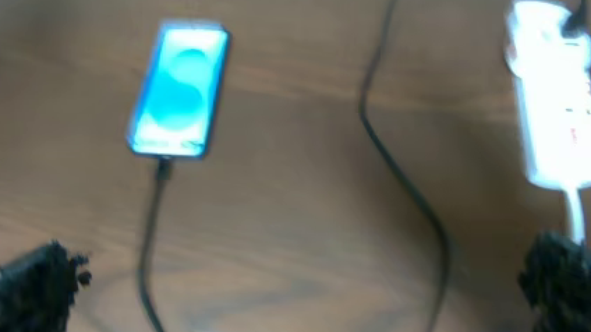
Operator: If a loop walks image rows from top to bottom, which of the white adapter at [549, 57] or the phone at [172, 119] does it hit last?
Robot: the phone
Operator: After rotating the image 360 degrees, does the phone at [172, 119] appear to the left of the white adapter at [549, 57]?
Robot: yes
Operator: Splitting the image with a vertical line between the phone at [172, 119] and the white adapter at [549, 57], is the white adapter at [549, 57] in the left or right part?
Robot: right
